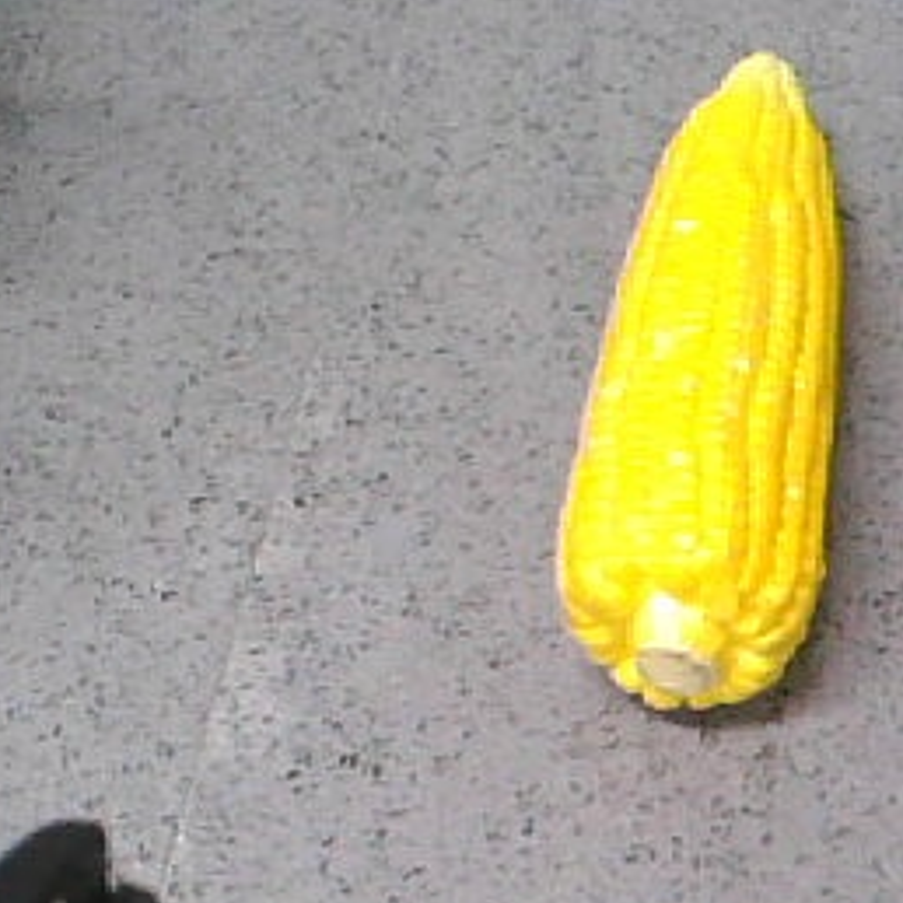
### For a grab at the centre of this view, which way would the grab be too far relative to the corn, right or left?
left

### Pulling the corn to centre it in the picture: is the trailing edge its left or right side?
right

